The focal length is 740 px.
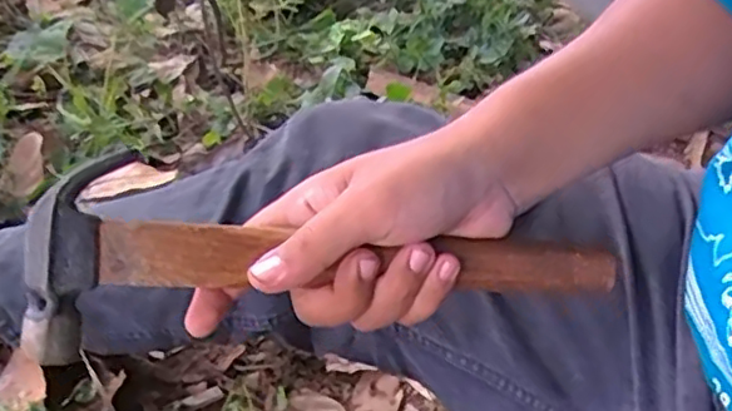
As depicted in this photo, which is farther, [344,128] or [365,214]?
[344,128]

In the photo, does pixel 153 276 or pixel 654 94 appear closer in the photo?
pixel 153 276

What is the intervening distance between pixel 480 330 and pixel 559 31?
1231mm

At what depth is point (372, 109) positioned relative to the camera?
553 millimetres

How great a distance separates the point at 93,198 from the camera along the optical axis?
2.734 feet

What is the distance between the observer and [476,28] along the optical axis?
1267 mm

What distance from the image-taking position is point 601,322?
1.441 feet

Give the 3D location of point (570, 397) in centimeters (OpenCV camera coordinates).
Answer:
(12.6, 11.8, 45.2)

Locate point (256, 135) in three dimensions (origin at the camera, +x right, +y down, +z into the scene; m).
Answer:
(-0.150, -0.095, 1.009)

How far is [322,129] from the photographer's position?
53.5 cm

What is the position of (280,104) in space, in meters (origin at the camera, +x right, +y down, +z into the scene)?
(-0.125, -0.146, 1.070)

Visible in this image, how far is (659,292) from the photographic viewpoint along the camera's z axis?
1.406 ft

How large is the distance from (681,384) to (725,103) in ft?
0.522

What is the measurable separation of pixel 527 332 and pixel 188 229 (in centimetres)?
23.7

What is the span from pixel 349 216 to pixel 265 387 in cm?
42.1

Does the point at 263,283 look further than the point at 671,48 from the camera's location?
No

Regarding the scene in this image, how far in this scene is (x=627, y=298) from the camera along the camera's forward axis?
43.2 centimetres

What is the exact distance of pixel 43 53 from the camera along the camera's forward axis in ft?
3.416

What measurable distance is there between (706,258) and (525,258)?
82 mm

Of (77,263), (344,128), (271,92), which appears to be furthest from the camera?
(271,92)

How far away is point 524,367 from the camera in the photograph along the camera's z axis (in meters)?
0.466

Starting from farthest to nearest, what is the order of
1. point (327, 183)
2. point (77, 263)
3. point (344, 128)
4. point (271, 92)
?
point (271, 92) > point (344, 128) > point (327, 183) > point (77, 263)

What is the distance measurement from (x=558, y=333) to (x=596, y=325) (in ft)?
0.079
